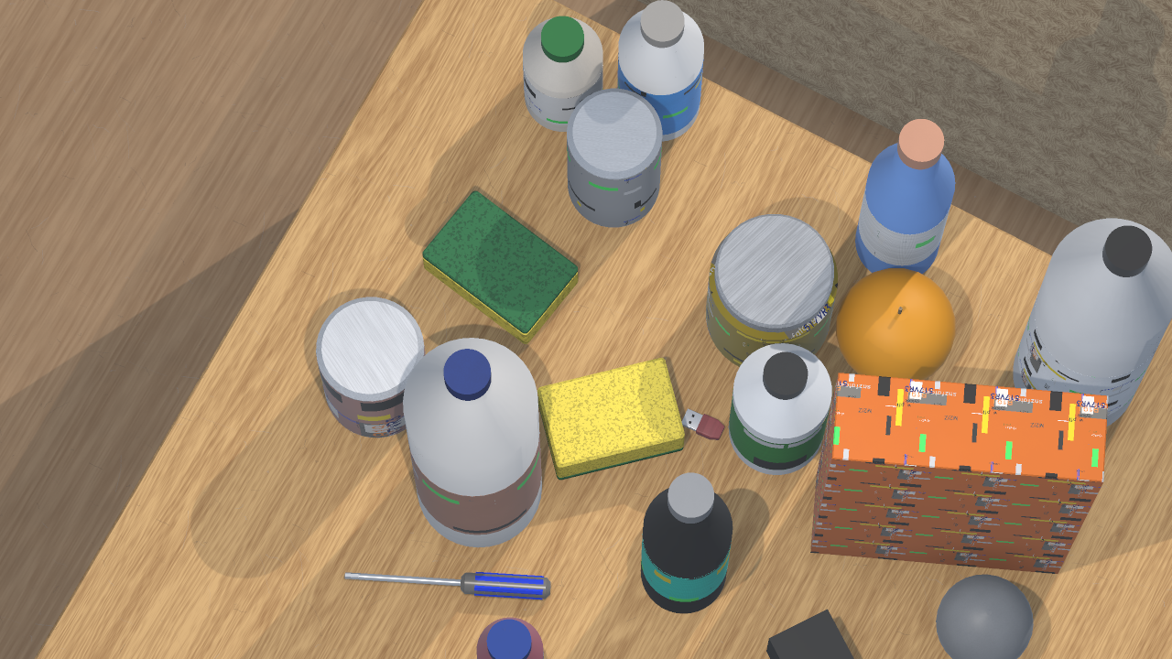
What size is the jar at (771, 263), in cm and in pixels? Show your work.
True span ≈ 8.9 cm
Edge pixels: (771, 214), (771, 343)
Span in pixels = 343 − 214 = 129 px
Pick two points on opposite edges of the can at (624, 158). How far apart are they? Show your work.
True span ≈ 6.4 cm
Edge pixels: (567, 158), (660, 158)
Span in pixels = 660 − 567 = 93 px
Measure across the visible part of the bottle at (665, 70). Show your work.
True span ≈ 5.8 cm
Edge pixels: (618, 69), (702, 71)
Span in pixels = √((702 − 618)² + (71 − 69)²) = 84 px
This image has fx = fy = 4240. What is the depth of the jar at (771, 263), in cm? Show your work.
Distance from the camera = focal length × true span ÷ span in pixels = 4240 × 8.9 ÷ 129 = 292.5 cm
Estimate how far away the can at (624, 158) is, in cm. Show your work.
Distance from the camera = focal length × true span ÷ span in pixels = 4240 × 6.4 ÷ 93 = 291.8 cm
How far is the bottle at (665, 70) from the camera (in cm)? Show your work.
Distance from the camera = focal length × true span ÷ span in pixels = 4240 × 5.8 ÷ 84 = 292.8 cm
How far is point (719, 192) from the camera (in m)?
3.038
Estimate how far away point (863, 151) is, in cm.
397.1
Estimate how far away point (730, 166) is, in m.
3.044
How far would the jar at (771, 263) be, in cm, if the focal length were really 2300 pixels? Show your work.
Distance from the camera = focal length × true span ÷ span in pixels = 2300 × 8.9 ÷ 129 = 158.7 cm
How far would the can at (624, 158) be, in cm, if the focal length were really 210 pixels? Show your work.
Distance from the camera = focal length × true span ÷ span in pixels = 210 × 6.4 ÷ 93 = 14.5 cm
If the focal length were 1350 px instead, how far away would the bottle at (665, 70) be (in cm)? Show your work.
Distance from the camera = focal length × true span ÷ span in pixels = 1350 × 5.8 ÷ 84 = 93.2 cm
